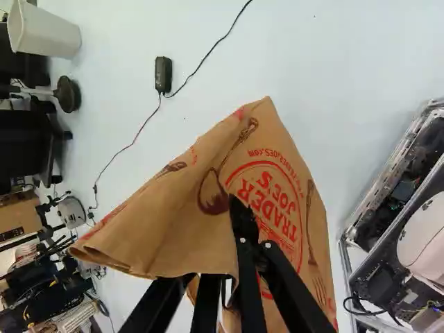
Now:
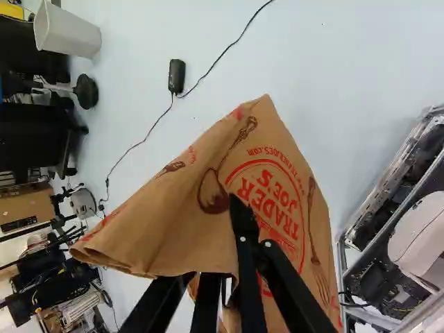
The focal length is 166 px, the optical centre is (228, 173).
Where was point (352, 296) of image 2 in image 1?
[361, 301]
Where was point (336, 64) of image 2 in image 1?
[330, 58]
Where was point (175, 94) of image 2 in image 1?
[163, 93]
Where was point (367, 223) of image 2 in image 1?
[368, 221]
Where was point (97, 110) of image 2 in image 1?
[80, 114]
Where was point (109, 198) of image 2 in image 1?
[99, 205]
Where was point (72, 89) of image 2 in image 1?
[53, 92]
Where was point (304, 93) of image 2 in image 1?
[299, 89]
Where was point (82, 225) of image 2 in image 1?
[72, 235]
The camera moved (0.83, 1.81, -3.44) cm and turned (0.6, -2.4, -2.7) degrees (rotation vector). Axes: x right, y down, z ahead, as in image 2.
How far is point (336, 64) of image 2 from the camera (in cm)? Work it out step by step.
In image 1: (330, 58)
Lens distortion: small
Without the rotation = (330, 58) rotated by (-0.6, 2.4, 2.7) degrees = (345, 63)
Shift in x = 345 − 336 = 9 px, too small to triangulate
Estimated depth ≈ 62.1 cm
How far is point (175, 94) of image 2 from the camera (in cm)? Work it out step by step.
In image 1: (163, 93)
Lens distortion: small
Without the rotation = (163, 93) rotated by (-0.6, 2.4, 2.7) degrees = (175, 94)
Shift in x = 175 − 175 = 0 px, too small to triangulate
Estimated depth ≈ 103.8 cm
